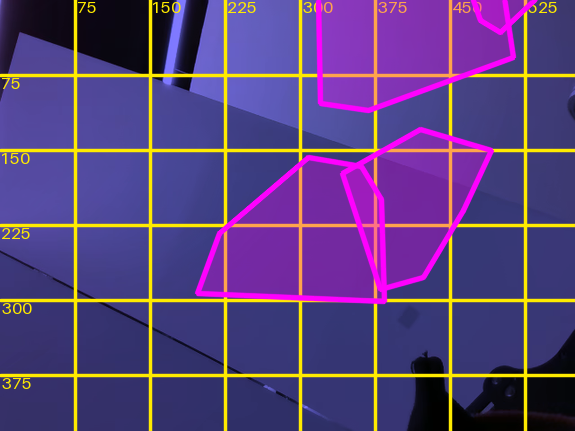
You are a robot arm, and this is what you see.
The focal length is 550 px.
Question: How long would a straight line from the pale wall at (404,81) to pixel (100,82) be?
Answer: From the pale wall at (404,81) to pixel (100,82) it is 34.5 in.

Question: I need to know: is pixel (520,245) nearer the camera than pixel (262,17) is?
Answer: Yes

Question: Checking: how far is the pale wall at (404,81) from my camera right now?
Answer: Seen from the camera, the pale wall at (404,81) lies at a depth of 57.3 in.

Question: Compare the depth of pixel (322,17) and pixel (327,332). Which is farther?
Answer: In terms of distance to the camera, between pixel (322,17) and pixel (327,332) the larger belongs to pixel (322,17).

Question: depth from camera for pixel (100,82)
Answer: Pixel (100,82) sits 32.9 in from the camera.

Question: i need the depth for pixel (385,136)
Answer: The distance between the lens and pixel (385,136) is 58.0 in.

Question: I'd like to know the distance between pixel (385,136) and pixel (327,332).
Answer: The straight-line distance between pixel (385,136) and pixel (327,332) is 32.7 in.

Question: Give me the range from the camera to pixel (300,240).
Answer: Pixel (300,240) appears at a camera distance of 30.1 in.

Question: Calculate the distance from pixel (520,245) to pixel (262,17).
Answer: From pixel (520,245) to pixel (262,17) it is 42.8 in.

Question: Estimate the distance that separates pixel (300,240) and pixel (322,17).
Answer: Taking depth into account, pixel (300,240) and pixel (322,17) are 36.2 in apart.

